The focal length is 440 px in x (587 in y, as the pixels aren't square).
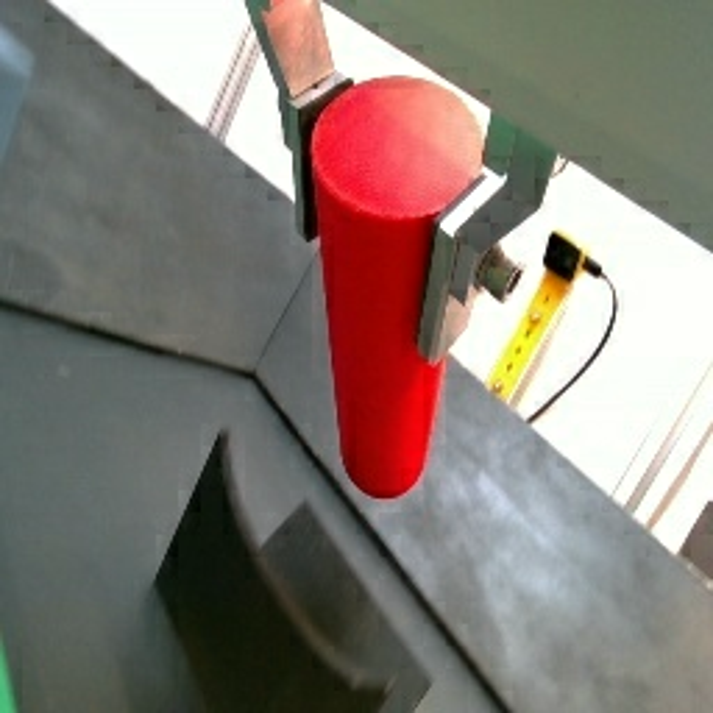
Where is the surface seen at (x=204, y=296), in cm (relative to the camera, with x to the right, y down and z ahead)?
(-15.5, -5.1, 47.1)

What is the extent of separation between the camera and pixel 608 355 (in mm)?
537

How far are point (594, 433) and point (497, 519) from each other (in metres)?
0.200

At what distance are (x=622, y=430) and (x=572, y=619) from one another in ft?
0.745

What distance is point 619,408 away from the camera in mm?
522

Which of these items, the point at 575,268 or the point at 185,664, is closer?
the point at 185,664

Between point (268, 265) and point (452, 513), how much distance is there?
12.57 inches

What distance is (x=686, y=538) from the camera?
48.7 centimetres

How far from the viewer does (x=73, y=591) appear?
0.655 feet

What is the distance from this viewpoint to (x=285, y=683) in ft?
0.592

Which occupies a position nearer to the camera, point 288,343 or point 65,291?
point 65,291

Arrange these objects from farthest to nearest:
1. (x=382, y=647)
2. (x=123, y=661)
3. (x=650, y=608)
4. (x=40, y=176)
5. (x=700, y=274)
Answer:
(x=700, y=274) → (x=650, y=608) → (x=40, y=176) → (x=382, y=647) → (x=123, y=661)

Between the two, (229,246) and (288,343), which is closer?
(229,246)

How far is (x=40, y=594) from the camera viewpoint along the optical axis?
0.621ft

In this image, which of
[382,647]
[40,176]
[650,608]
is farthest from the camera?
[650,608]

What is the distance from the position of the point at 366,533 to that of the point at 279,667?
24.6 centimetres

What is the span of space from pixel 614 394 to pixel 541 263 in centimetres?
15.8

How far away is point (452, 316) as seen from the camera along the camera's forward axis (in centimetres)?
12.3

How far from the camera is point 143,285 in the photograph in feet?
1.352

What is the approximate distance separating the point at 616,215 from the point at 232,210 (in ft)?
1.586

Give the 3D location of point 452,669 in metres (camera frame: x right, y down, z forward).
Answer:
(0.083, 0.184, 0.342)

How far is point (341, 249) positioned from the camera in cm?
12.2

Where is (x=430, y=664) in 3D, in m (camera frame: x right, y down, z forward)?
(0.063, 0.175, 0.331)
